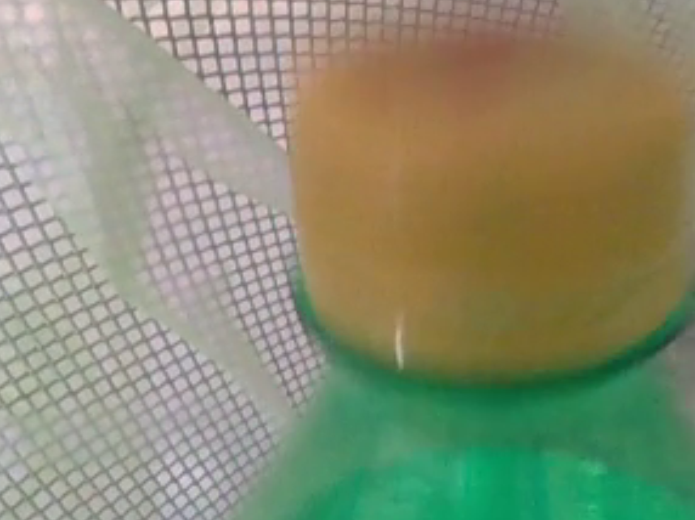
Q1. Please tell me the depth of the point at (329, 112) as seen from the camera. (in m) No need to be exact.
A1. 0.16 m

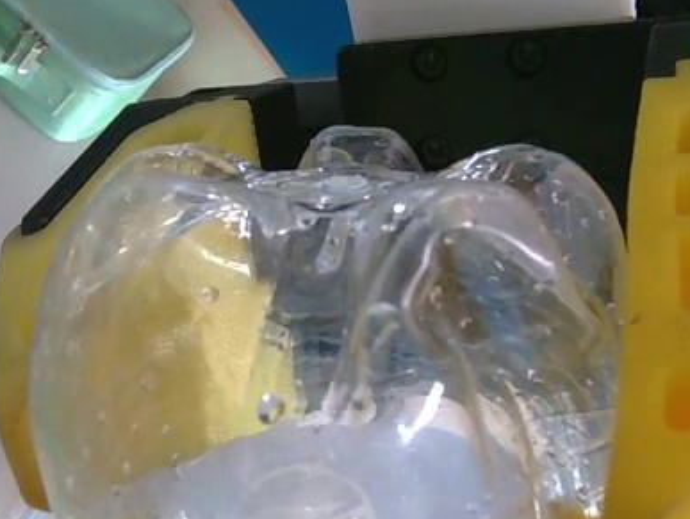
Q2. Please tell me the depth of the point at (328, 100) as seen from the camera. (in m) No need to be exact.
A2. 0.14 m

